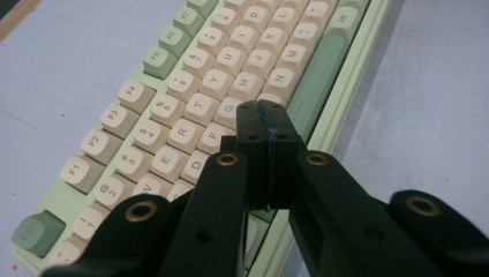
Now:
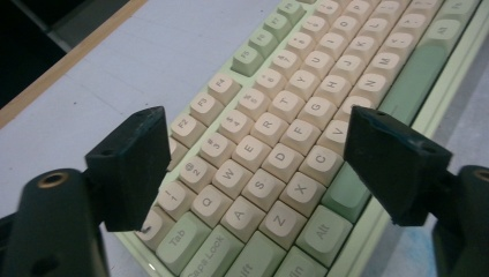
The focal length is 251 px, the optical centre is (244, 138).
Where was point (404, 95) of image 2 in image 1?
[310, 88]
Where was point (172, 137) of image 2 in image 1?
[86, 156]
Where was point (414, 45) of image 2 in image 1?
[320, 35]
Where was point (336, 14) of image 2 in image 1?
[246, 4]
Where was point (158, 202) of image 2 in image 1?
[74, 232]
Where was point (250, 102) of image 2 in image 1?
[163, 109]
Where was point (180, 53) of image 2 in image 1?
[96, 53]
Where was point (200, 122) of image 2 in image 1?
[114, 136]
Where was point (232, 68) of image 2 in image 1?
[145, 72]
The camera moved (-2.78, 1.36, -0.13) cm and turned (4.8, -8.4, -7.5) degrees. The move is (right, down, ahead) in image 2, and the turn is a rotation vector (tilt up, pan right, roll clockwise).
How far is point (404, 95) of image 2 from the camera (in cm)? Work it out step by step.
Same point in image 1: (310, 88)
Lens distortion: small
With the camera's turn undone = (310, 88) rotated by (-4.8, 8.4, 7.5) degrees = (355, 119)
Parallax in x = 355 - 404 = -49 px
Pixels from centre = 355 - 244 = 111 px
Depth = (focal length * move right - pixels from centre * move ahead) / parallax = (251 * (-2.78) - 111 * (-0.13)) / (-49) = (-697.78 - (-14.43)) / (-49) = -683.35 / (-49) = 13.9 cm
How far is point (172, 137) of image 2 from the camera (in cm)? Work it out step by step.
Same point in image 1: (86, 156)
Lens distortion: small
With the camera's turn undone = (86, 156) rotated by (-4.8, 8.4, 7.5) degrees = (130, 158)
Parallax in x = 130 - 172 = -42 px
Pixels from centre = 130 - 244 = -114 px
Depth = (focal length * move right - pixels from centre * move ahead) / parallax = (251 * (-2.78) - (-114) * (-0.13)) / (-42) = (-697.78 - 14.82) / (-42) = -712.6 / (-42) = 17.0 cm
